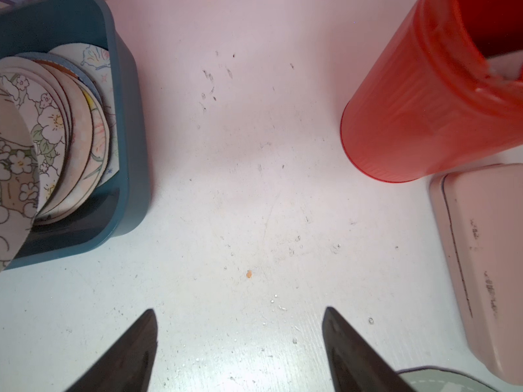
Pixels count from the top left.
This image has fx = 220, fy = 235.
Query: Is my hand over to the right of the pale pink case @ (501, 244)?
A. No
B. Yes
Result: A
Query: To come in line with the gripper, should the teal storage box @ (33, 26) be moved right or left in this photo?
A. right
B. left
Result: A
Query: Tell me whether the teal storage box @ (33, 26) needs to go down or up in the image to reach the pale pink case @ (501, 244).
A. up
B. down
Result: B
